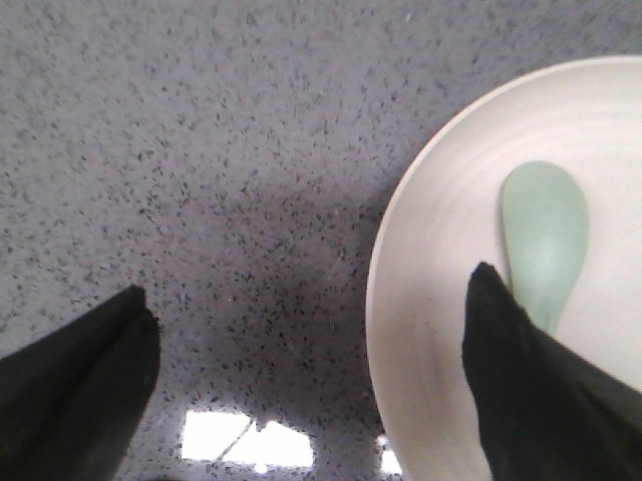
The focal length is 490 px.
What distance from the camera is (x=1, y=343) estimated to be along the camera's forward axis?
218 mm

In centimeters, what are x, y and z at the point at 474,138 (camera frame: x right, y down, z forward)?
(6.6, -3.4, 21.2)

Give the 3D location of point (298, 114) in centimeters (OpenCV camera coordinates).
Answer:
(-1.1, -5.1, 24.0)

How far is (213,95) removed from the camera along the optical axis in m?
0.24

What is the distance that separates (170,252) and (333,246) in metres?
0.07

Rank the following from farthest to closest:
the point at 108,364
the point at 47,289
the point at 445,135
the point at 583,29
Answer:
the point at 583,29, the point at 47,289, the point at 445,135, the point at 108,364

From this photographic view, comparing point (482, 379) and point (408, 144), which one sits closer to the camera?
point (482, 379)

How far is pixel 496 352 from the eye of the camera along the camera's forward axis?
0.316ft

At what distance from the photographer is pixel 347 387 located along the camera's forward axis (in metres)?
0.21

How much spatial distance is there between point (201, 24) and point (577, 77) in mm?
182

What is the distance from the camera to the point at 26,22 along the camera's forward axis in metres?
0.26

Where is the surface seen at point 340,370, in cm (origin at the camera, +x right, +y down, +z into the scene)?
(0.8, 6.5, 20.9)

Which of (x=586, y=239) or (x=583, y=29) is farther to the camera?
(x=583, y=29)

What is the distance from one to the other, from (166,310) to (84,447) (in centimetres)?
14.4

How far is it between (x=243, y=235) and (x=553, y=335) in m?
0.14

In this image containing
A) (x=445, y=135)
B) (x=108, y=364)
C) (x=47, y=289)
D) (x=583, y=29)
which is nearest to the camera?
(x=108, y=364)

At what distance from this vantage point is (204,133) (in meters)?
0.24

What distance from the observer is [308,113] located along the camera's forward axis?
240mm

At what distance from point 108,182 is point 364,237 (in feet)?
0.41

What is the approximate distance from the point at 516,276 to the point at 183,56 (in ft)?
0.63

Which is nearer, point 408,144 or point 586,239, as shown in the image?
point 586,239

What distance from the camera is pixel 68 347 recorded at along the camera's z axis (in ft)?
0.26

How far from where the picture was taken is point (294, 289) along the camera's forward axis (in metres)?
0.22
